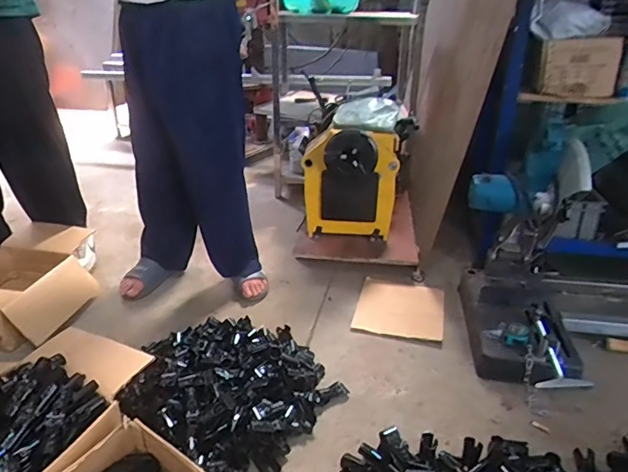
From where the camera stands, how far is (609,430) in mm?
1166

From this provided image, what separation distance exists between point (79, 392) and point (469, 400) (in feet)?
2.895

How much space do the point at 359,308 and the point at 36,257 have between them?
41.64 inches

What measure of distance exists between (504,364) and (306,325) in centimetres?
53.9

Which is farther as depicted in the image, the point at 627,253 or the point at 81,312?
the point at 627,253

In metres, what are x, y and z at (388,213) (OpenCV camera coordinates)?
(0.268, -0.080, 1.767)

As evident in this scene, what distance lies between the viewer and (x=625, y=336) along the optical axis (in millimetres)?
1467

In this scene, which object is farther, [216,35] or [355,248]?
[355,248]

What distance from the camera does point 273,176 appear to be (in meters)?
2.447

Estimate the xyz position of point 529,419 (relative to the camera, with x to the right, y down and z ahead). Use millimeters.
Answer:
(515, 438, 1166)

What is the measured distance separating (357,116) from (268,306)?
74.0 centimetres

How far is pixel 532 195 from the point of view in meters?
1.446

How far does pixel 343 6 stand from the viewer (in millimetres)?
2506

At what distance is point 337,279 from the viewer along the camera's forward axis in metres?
1.668

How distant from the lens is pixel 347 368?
1243 mm

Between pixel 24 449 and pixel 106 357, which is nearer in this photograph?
pixel 24 449

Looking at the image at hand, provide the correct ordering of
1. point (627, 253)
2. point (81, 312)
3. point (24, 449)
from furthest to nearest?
point (627, 253)
point (81, 312)
point (24, 449)

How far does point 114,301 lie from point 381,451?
37.18 inches

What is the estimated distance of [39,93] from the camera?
59.35 inches

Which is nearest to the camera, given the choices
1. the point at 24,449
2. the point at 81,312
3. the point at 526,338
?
the point at 24,449

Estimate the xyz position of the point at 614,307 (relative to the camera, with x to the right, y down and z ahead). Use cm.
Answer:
(109.1, 25.9, 177.1)

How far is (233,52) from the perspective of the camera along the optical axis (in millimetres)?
1327

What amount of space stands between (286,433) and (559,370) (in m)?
0.684
